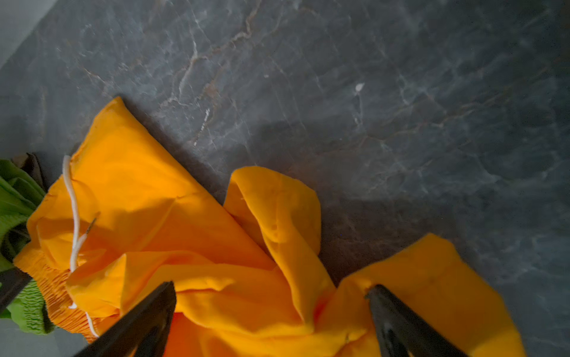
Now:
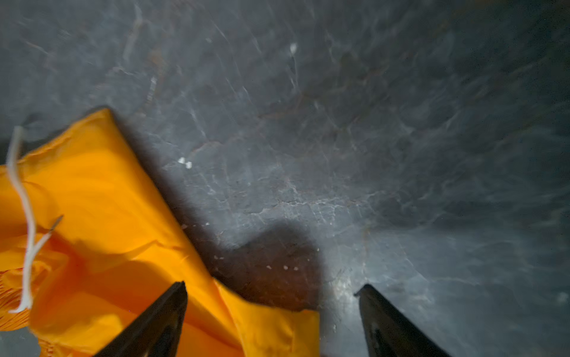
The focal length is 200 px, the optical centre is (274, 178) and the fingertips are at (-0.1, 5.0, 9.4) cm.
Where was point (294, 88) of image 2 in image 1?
[357, 127]
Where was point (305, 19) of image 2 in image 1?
[374, 59]
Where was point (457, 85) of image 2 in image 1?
[558, 134]
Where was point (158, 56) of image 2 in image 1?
[213, 89]
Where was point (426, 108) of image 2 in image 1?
[517, 157]
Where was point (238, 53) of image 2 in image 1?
[297, 90]
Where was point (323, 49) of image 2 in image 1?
[393, 90]
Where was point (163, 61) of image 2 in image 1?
[218, 94]
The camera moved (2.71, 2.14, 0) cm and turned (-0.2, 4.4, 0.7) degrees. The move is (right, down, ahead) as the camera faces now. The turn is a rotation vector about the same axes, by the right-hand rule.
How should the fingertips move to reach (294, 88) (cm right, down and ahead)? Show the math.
Match in image 1: (357, 127)
Lens distortion: small
Without the rotation = (357, 127) rotated by (0.2, -4.4, -0.7) degrees = (339, 127)
Disparity in x = 339 - 294 = 45 px
Pixels from centre = 339 - 274 = 65 px
Depth = (focal length * move right - pixels from centre * move ahead) / disparity = (200 * 2.71 - 65 * 0) / 45 = (542 - 0) / 45 = 542 / 45 = 12.0 cm
Right of the camera ~ 1.2 cm
Down from the camera ~ -5.0 cm
From the fingertips = (right, down, depth) - fingertips = (1.2, -5.0, 12.0) - (-0.1, 5.0, 9.4) = (1.3, -10.0, 2.6) cm
Between the fingers? no
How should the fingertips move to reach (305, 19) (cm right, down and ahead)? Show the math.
Match in image 1: (374, 59)
Lens distortion: small
Without the rotation = (374, 59) rotated by (0.2, -4.4, -0.7) degrees = (354, 61)
Disparity in x = 354 - 305 = 49 px
Pixels from centre = 354 - 274 = 80 px
Depth = (focal length * move right - pixels from centre * move ahead) / disparity = (200 * 2.71 - 80 * 0) / 49 = (542 - 0) / 49 = 542 / 49 = 11.1 cm
Right of the camera ~ 1.7 cm
Down from the camera ~ -8.2 cm
From the fingertips = (right, down, depth) - fingertips = (1.7, -8.2, 11.1) - (-0.1, 5.0, 9.4) = (1.8, -13.2, 1.7) cm
Between the fingers? no
